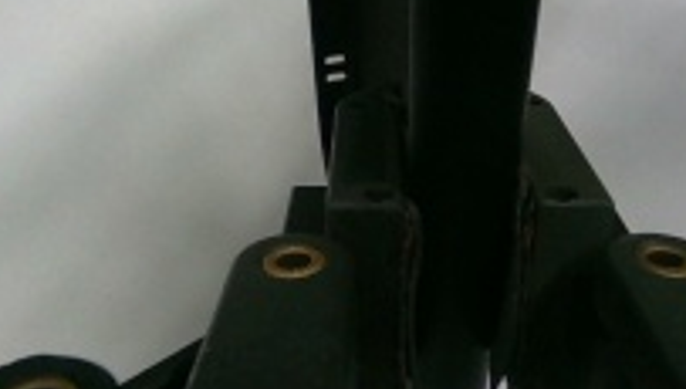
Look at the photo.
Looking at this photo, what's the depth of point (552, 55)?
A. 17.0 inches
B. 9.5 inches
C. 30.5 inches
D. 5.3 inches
B.
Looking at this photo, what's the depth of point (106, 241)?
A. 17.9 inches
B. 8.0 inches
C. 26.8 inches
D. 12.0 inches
B.
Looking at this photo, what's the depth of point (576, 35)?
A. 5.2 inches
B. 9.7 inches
B.
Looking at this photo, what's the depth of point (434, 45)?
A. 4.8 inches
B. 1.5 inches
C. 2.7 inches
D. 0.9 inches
C.
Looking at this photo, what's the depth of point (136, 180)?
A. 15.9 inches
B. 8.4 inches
B.
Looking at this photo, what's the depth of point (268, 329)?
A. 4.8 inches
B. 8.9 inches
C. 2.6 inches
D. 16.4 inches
C.
